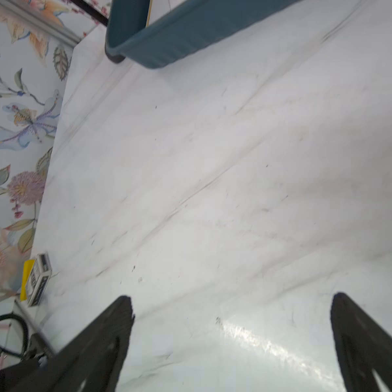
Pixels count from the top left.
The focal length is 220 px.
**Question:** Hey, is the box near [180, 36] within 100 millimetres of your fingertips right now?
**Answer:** no

